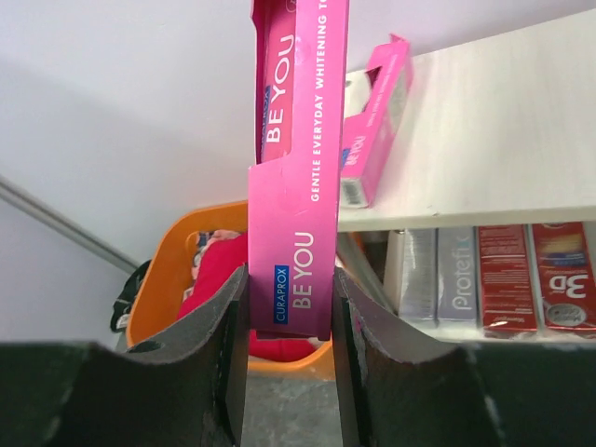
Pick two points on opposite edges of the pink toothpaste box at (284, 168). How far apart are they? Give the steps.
Physical size ≈ 3.2 cm
Endpoints: (251, 168), (339, 170)
Size in the image = sqrt((339 - 251)^2 + (170 - 168)^2) = 88 px
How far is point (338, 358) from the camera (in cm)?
11.9
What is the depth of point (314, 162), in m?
0.125
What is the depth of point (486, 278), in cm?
45.5
